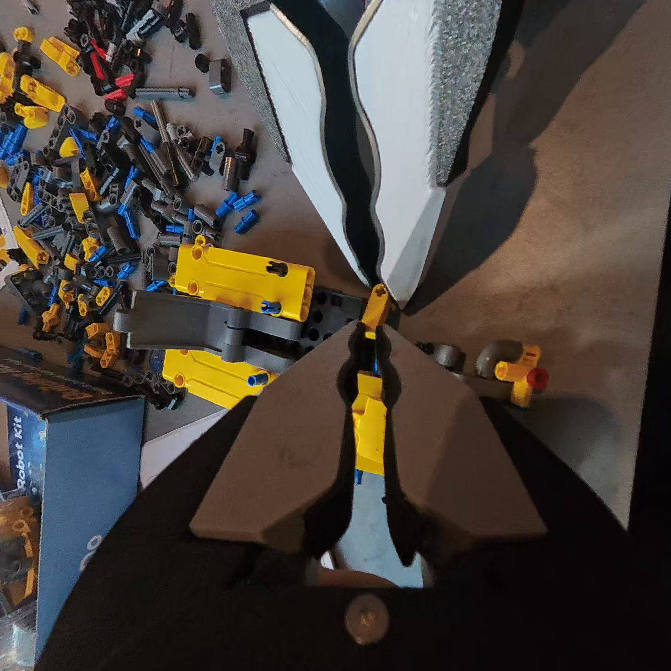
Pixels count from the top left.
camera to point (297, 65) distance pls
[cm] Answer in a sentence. Measured from the camera, point (297, 65) is 11.4 centimetres away.
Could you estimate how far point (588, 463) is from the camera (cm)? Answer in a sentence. Point (588, 463) has a depth from the camera of 13.5 centimetres.
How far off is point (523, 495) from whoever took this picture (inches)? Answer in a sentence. The range from the camera to point (523, 495) is 2.6 inches.
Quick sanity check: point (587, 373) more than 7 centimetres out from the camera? yes
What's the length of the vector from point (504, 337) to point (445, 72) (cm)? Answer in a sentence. distance from point (504, 337) to point (445, 72) is roughly 10.0 centimetres
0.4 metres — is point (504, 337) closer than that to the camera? yes
